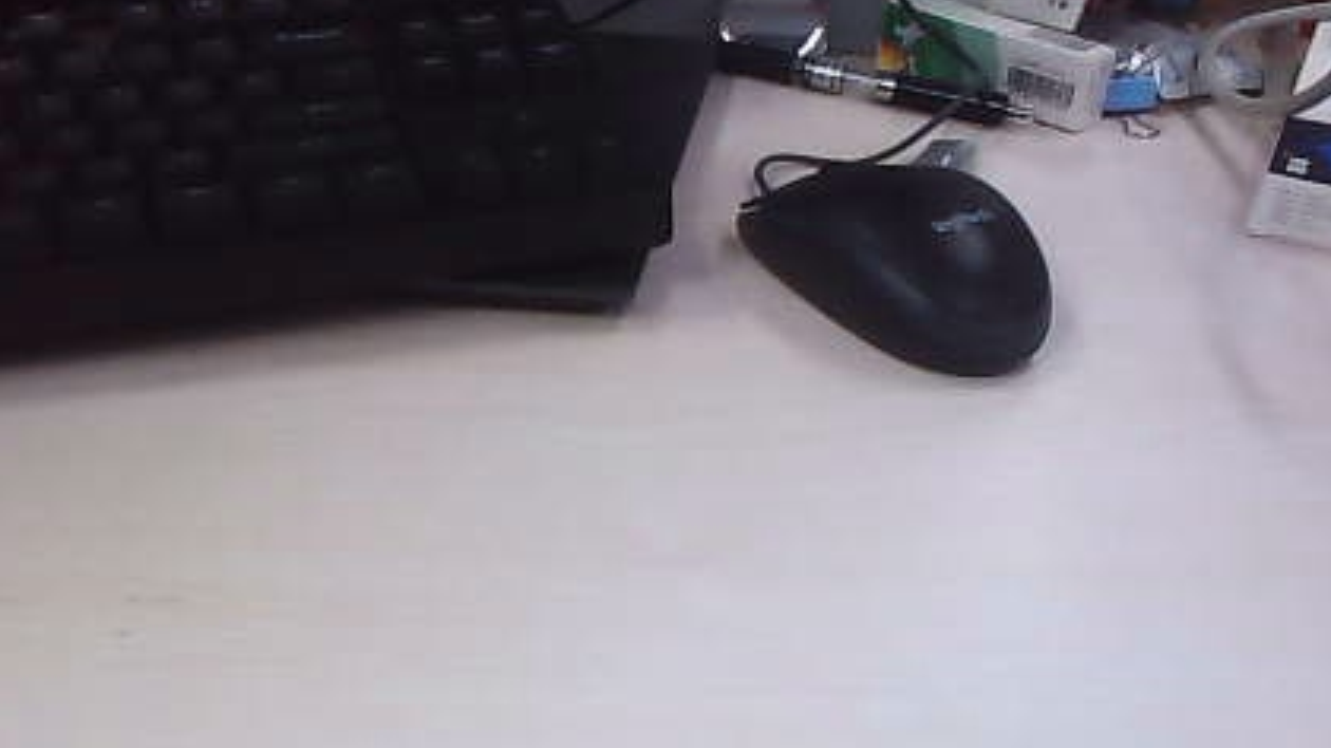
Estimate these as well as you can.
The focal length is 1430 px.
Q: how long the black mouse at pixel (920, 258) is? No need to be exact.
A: 9 cm
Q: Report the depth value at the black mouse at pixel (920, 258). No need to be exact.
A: 40 cm
